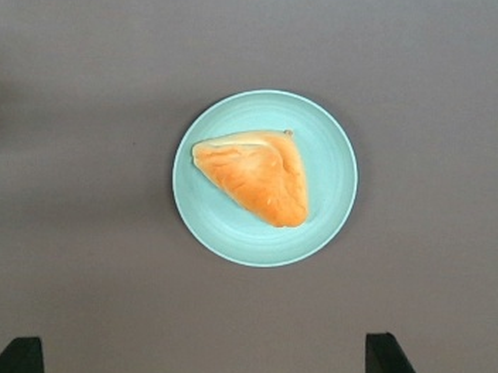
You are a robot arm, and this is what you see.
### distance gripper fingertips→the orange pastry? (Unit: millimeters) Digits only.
415

